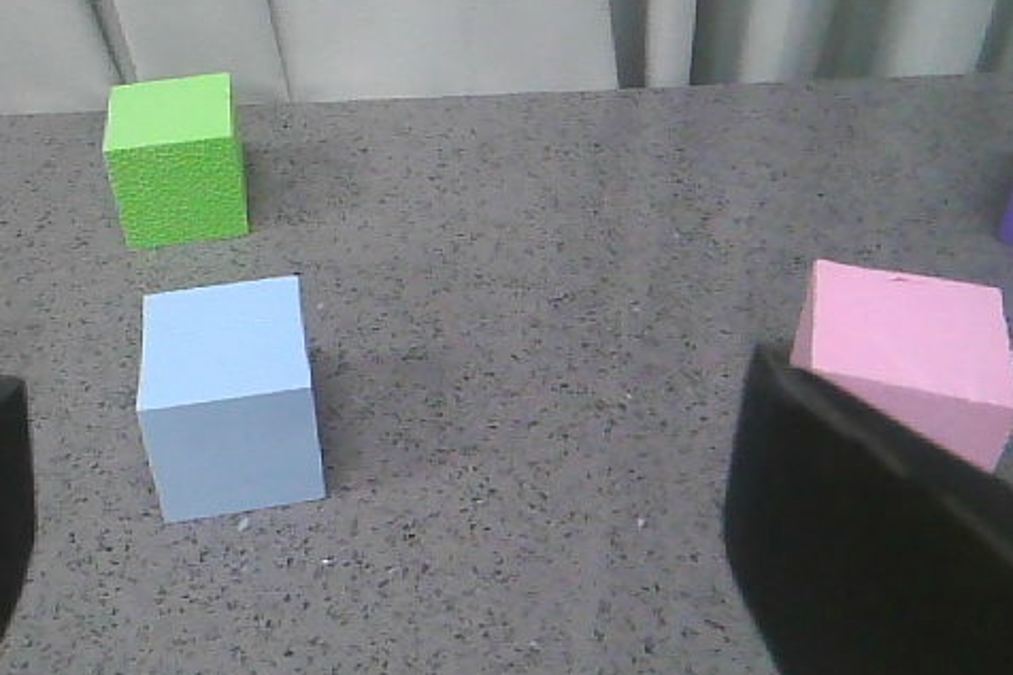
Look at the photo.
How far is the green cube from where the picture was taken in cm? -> ~48.8 centimetres.
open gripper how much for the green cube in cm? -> ~6.2 centimetres.
